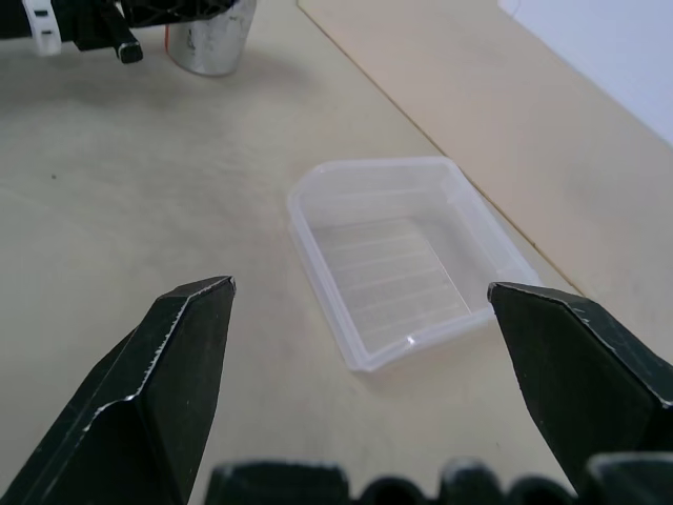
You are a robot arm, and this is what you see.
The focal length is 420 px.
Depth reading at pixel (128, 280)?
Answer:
18.9 cm.
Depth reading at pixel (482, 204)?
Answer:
24.6 cm.
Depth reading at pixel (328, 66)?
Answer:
36.5 cm.
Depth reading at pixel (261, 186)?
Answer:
25.3 cm.
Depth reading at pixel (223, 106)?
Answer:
28.3 cm.
